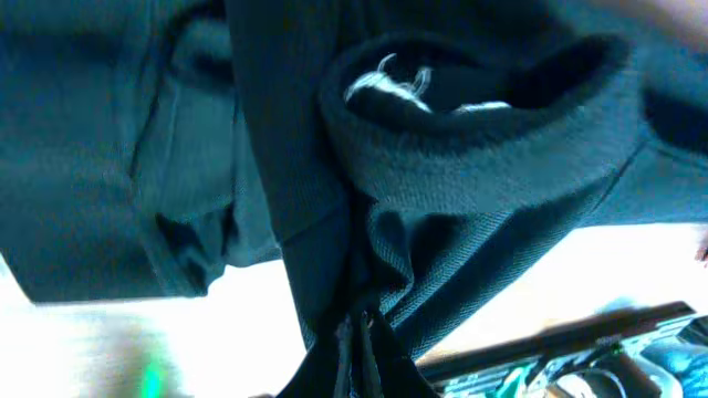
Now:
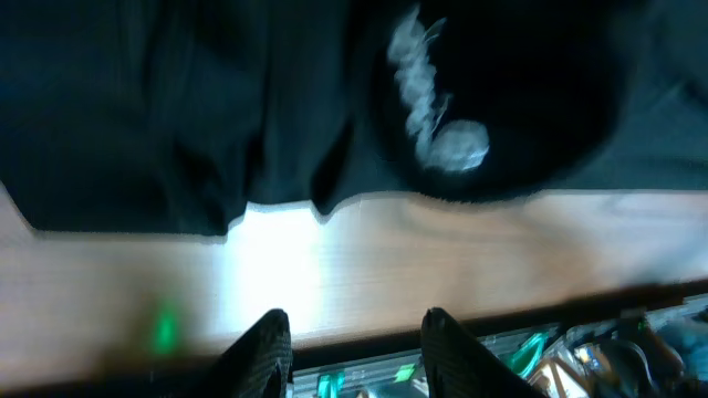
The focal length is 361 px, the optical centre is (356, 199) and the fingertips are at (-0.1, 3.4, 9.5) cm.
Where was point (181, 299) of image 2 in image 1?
[166, 353]
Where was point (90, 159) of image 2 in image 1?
[84, 231]
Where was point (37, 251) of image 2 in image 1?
[33, 317]
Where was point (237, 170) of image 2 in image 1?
[215, 237]
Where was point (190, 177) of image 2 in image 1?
[171, 246]
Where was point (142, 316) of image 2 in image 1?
[129, 371]
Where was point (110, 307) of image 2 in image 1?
[98, 365]
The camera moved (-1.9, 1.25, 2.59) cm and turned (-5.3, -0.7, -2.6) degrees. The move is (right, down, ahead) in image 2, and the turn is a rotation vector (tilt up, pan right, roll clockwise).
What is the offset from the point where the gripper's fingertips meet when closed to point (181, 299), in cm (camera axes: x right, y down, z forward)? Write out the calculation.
Match in image 1: (166, 353)
Lens distortion: small
Without the rotation = (166, 353) rotated by (5.3, 0.7, 2.6) degrees = (172, 306)
Shift in x = 172 - 181 = -9 px, too small to triangulate
Estimated depth ≈ 22.0 cm
Right of the camera = (x - centre x) × depth / focal length = (181 - 356) × 22.0 / 361 = -10.7 cm
Down from the camera = (y - centre y) × depth / focal length = (299 - 199) × 22.0 / 361 = 6.1 cm
From the fingertips = (right, down, depth) - fingertips = (-10.7, 6.1, 22.0) - (-0.1, 3.4, 9.5) = (-10.6, 2.7, 12.5) cm
Is that point where the fingertips would close? no
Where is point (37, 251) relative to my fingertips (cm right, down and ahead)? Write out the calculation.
Match in image 1: (33, 317)
Lens distortion: small, but the shift is too small to rely on once the turn is undone
Estimated depth ≈ 17.0 cm
Right of the camera ≈ -15.3 cm
Down from the camera ≈ 2.5 cm
From the fingertips = (right, down, depth) - fingertips = (-15.3, 2.5, 17.0) - (-0.1, 3.4, 9.5) = (-15.2, -0.9, 7.5) cm
Is that point where the fingertips would close? no
